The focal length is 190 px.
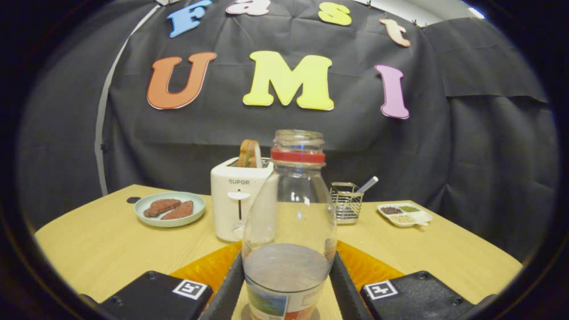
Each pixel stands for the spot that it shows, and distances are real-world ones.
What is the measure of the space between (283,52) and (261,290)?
831 mm

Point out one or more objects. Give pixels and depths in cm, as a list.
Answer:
- toaster [238, 198]: 29.3 cm
- bottle [288, 232]: 9.3 cm

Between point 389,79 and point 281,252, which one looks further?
point 389,79

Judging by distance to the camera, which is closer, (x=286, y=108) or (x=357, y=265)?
(x=357, y=265)

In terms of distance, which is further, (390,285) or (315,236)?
(315,236)

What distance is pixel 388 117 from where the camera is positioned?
669 millimetres

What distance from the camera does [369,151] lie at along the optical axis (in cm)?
67.2

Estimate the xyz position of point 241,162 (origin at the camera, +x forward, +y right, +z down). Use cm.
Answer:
(37.3, -8.7, 0.5)

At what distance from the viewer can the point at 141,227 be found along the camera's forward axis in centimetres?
30.5

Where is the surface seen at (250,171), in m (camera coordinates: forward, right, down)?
(0.327, -0.061, 0.022)

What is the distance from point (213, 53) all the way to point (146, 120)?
16.95 inches

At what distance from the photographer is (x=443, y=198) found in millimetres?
706

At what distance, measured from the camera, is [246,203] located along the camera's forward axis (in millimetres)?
301

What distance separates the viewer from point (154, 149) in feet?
2.058

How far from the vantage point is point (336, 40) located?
66.6 centimetres

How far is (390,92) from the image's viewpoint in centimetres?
66.7

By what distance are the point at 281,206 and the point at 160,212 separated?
1.453 feet

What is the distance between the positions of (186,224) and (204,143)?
37.5cm
